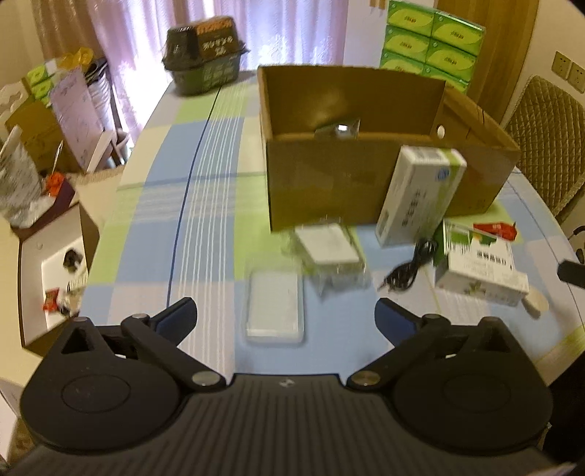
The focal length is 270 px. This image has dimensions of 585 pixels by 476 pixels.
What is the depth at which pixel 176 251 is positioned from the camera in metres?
0.30

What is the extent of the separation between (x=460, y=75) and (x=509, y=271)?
1.811ft

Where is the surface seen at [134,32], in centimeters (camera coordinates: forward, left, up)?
(98.0, 81.3, 107.2)

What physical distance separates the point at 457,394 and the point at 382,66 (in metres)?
0.82

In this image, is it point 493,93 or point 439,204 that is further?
point 493,93

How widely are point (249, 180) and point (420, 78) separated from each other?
1.092ft

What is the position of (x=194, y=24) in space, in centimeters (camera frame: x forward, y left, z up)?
(42.3, 19.3, 43.9)

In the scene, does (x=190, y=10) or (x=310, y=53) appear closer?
(x=190, y=10)

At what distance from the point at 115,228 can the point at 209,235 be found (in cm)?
14.1

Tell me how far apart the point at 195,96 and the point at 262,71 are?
0.975 feet

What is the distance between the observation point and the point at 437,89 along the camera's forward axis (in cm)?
37.8

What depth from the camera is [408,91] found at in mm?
385

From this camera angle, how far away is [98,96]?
1.01 metres

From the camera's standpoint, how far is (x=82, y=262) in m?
0.57

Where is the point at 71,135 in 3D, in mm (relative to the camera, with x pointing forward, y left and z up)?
(767, 846, 385)

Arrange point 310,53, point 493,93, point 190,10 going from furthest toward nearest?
1. point 310,53
2. point 190,10
3. point 493,93

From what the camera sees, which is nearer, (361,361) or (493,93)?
(361,361)

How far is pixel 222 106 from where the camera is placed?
20.12 inches

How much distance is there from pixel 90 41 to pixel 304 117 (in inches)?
59.75

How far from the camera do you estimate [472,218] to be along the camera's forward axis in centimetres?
33.6

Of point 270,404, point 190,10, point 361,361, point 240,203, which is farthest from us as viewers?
point 190,10

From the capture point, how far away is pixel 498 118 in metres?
0.82

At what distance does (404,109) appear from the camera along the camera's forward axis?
414 millimetres
